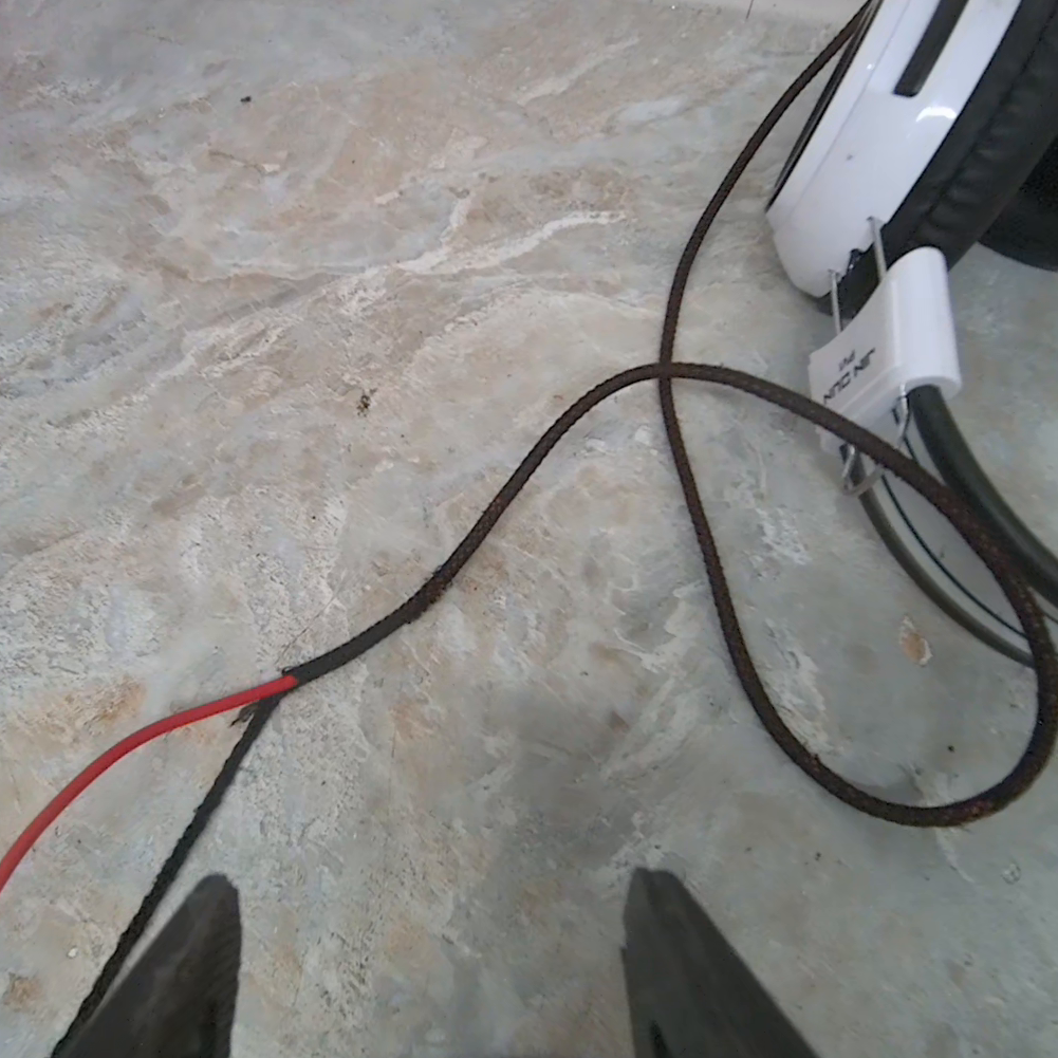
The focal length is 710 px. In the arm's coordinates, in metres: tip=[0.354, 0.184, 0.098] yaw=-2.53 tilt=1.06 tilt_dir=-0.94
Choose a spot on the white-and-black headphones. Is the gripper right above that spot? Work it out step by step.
White-and-black headphones: at (991, 109)
Spot straight below the gripper: (438, 960)
Gap right in the image ≈ 0.145 m
Gap up in the image ≈ 0.167 m
Image right, in the arm's axes = (cos(yaw), sin(yaw)) = (cos(-2.53), sin(-2.53)) = (-0.819, -0.574)
Image up, in the arm's axes = (-sin(yaw), cos(yaw)) = (0.574, -0.819)
Move = gap right × image right + gap up × image up = 0.145 × (-0.819, -0.574) + 0.167 × (0.574, -0.819) = (-0.023, -0.220) m
Goal = tip + move = (0.354, 0.184) + (-0.023, -0.220) = (0.331, -0.036) m
Distance to move = √((-0.023)² + (-0.220)²) = 0.221 m
Lined up (within 0.02 m)? 0.221 ≥ 0.02, so no
